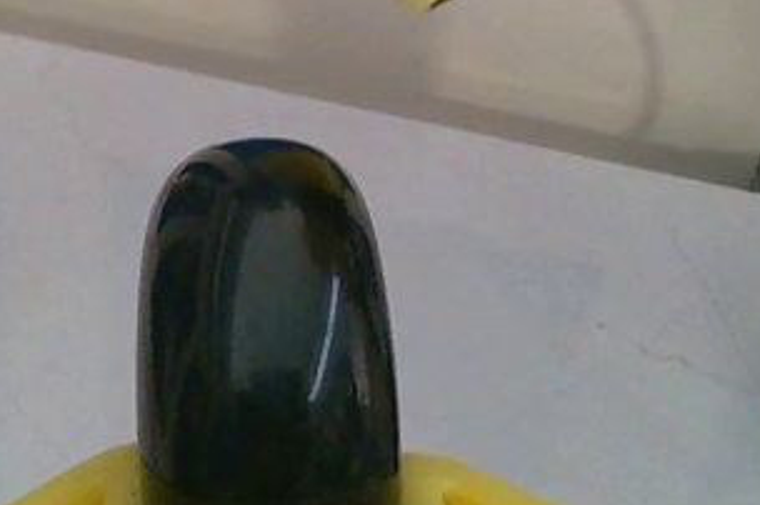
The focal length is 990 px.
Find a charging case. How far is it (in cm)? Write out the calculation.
Location: (268, 403)
Edges: (137, 430), (395, 420)
Apparent size = √((395 − 137)² + (430 − 420)²) = 258 px
Physical size ≈ 1.9 cm
Depth = focal length × physical size / apparent size = 990 × 1.9 / 258 = 7.3 cm
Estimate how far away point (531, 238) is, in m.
0.56
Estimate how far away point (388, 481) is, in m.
0.07
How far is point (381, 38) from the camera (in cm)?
72.2
